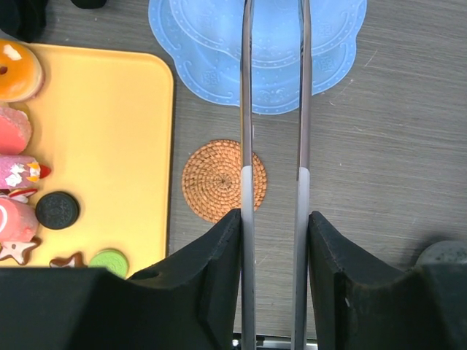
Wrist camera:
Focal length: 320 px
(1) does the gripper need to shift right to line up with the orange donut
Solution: no
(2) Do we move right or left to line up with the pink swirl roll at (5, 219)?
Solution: left
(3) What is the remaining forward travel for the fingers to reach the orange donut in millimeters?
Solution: ~236 millimetres
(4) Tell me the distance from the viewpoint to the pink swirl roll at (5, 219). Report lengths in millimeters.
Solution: ~342 millimetres
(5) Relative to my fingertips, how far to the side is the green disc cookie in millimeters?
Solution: left: 206 millimetres
